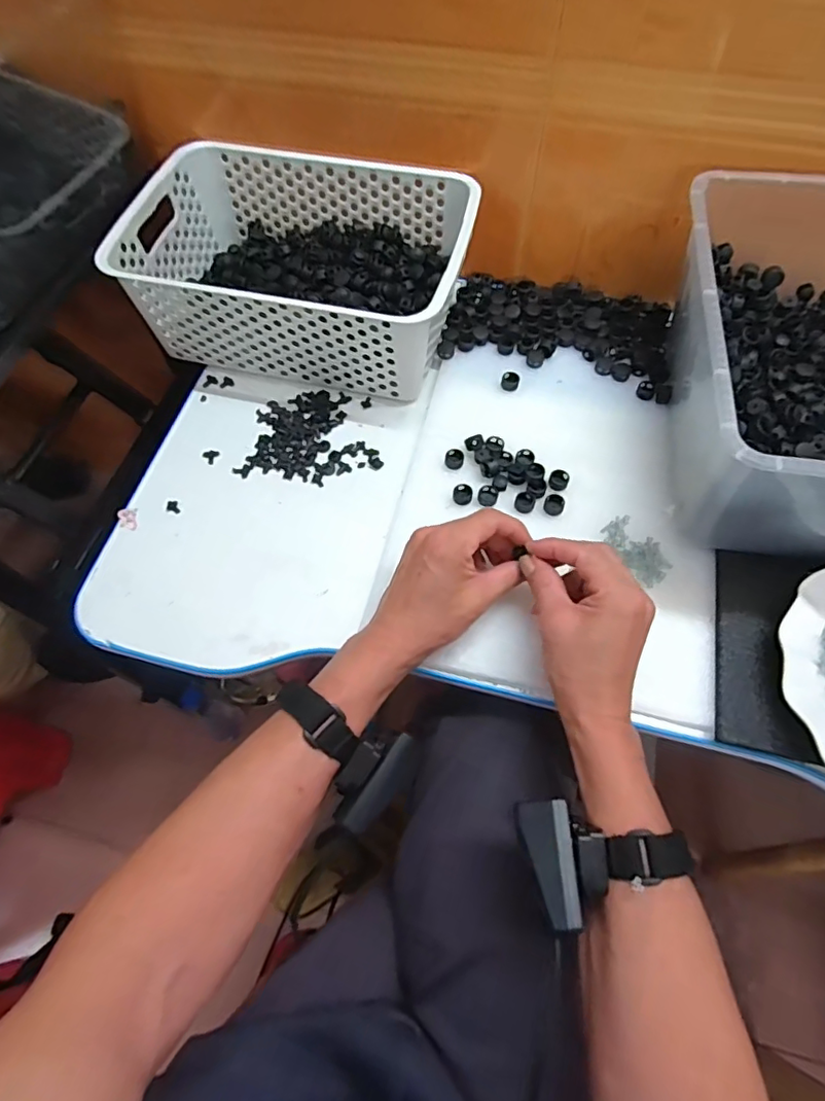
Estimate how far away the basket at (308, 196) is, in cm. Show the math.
Edges: (105, 237), (452, 303)
Actual span: about 34.7 cm
Apparent span = sqrt((452 - 105)^2 + (303 - 237)^2) = 353 px
Focal length: about 570 px
Distance = focal length * actual span / apparent span = 570 * 34.7 / 353 = 56.0 cm
